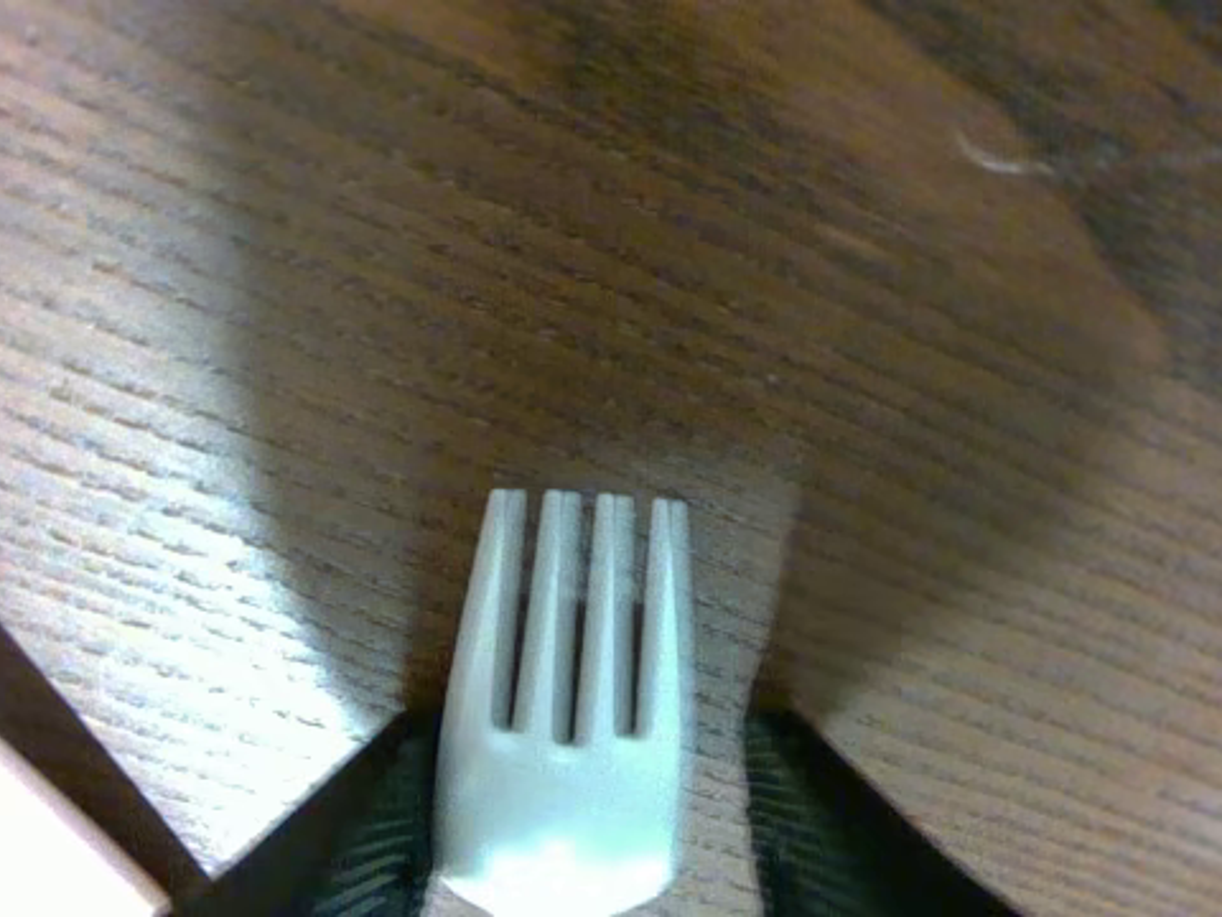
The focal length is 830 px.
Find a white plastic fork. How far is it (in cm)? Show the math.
Position in the image: (561, 790)
Endpoints: (447, 699), (691, 713)
Apparent span = √((691 − 447)² + (713 − 699)²) = 244 px
True span ≈ 2.4 cm
Depth = focal length × true span / apparent span = 830 × 2.4 / 244 = 8.2 cm
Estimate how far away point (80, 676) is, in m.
0.09
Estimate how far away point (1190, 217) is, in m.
0.07
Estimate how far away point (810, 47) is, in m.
0.06
